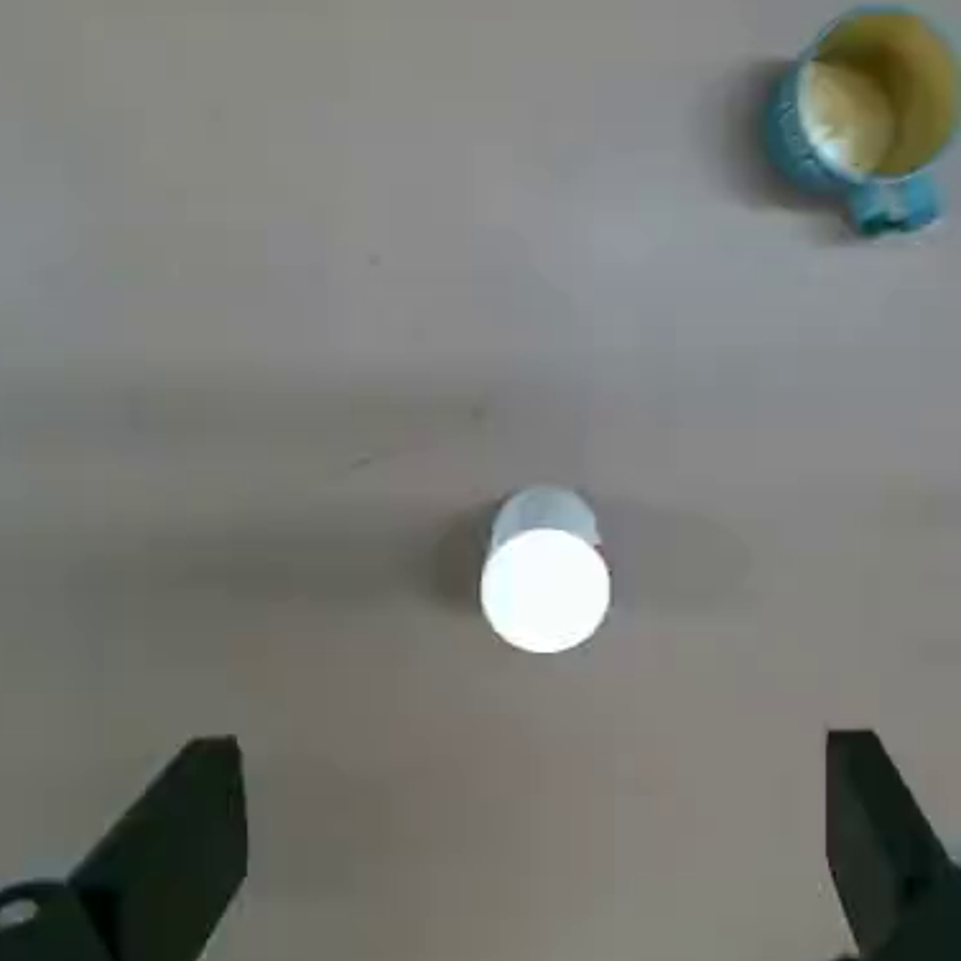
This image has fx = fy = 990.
Quick check: fingertips to the white lid, along the approach axis, how far (cm)? 26.7 centimetres
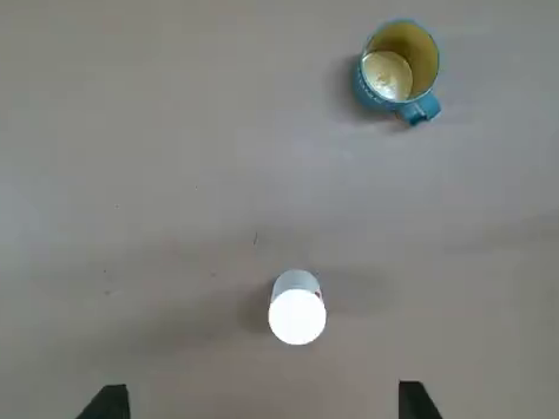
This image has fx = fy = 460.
Quick check: fingertips to the white lid, along the approach axis, how far (cm)? 27.8 centimetres
